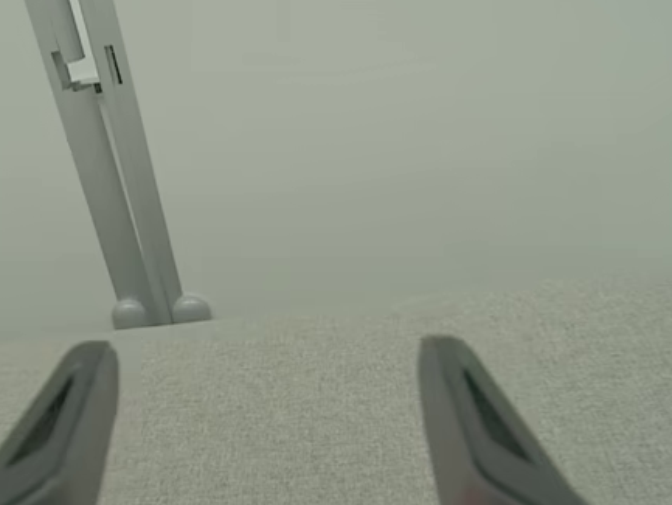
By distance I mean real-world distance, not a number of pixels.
the spot at x=455, y=123 distance from the spot at x=637, y=446 ... 0.438 m
the spot at x=637, y=446 observed depth ... 0.339 m
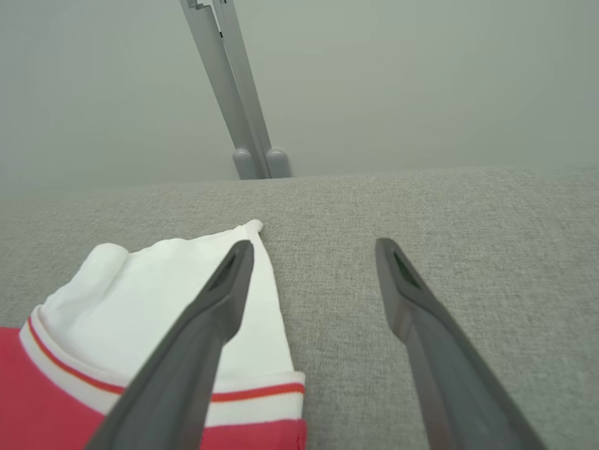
the spot at x=371, y=297 distance from the spot at x=292, y=335 ... 0.047 m
the spot at x=292, y=335 observed depth ... 0.158 m
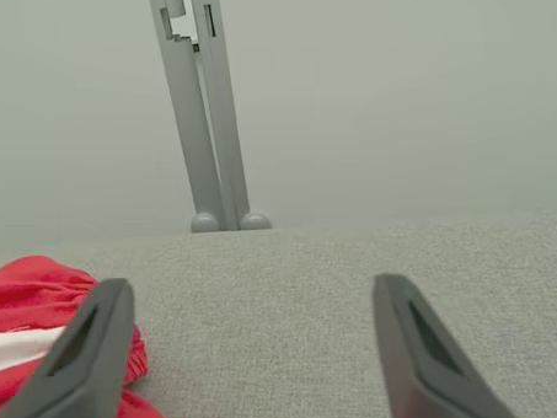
the spot at x=108, y=389 distance from the spot at x=153, y=262 ... 0.375 m
the spot at x=460, y=86 observed depth ... 0.707 m
